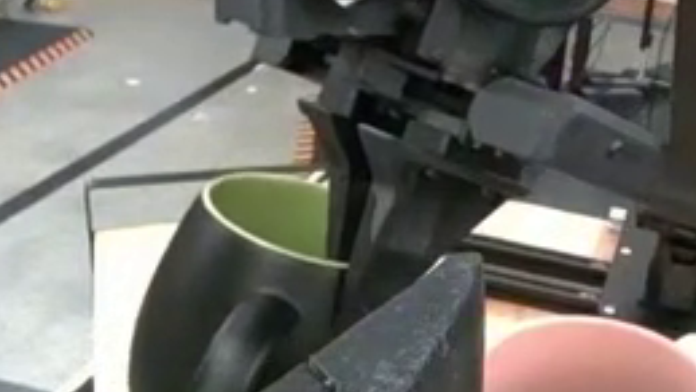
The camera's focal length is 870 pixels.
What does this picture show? A dark robot gripper is at the rim of a black mug with a green inside, with a rounded pink object nearby.
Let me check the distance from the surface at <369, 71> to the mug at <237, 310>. 0.10 metres
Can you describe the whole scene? Dark robot parts fill much of the view, with a finger reaching into a black mug that is green inside. A rounded pink item, perhaps a cup or bowl, is partly visible at the lower right. Behind them is a grey floor with a dark line across it and a dark mat with an orange-striped edge.
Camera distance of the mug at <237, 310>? 0.33 metres
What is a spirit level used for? A spirit level is used to check whether a surface is level or plumb.
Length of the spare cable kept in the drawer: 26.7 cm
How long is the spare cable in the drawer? The spare cable is 26.7 cm long.
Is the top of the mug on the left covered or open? The top of the mug is open.
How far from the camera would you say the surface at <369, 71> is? 0.31 metres
